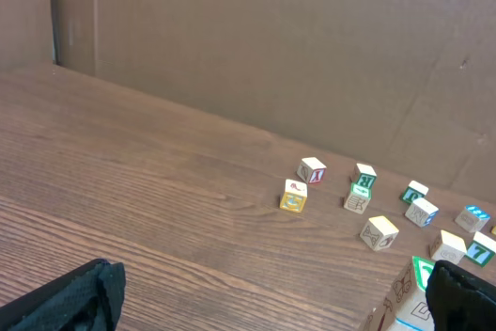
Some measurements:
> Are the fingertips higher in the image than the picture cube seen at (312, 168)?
no
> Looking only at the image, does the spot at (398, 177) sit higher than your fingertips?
yes
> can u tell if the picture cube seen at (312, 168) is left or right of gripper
right
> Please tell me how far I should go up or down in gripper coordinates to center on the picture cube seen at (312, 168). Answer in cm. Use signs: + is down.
13.6
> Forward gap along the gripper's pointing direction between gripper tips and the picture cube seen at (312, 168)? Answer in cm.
35.7
